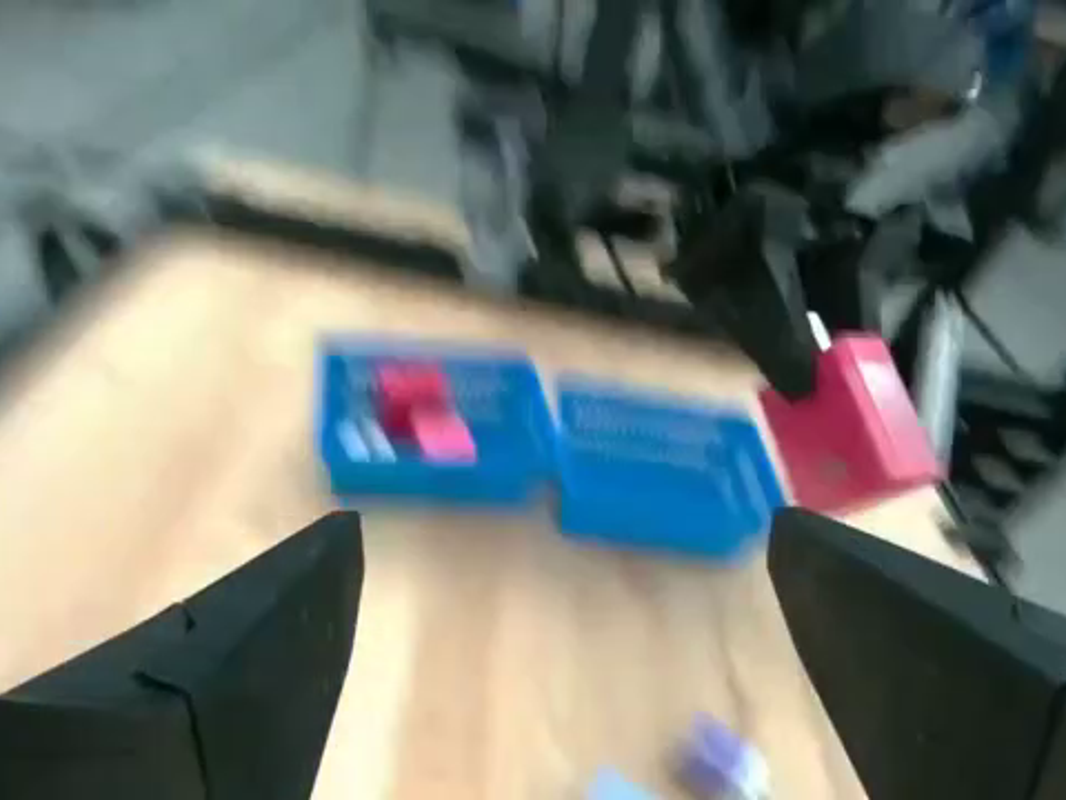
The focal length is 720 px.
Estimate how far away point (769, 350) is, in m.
0.27
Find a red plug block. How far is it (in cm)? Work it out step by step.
Position in the image: (853, 443)
Opposite edges: (820, 354), (874, 500)
Apparent span = sqrt((874 - 820)^2 + (500 - 354)^2) = 156 px
Real span ≈ 5.6 cm
Depth = focal length * real span / apparent span = 720 * 5.6 / 156 = 25.8 cm
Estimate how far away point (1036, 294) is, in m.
3.30
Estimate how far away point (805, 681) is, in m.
0.43
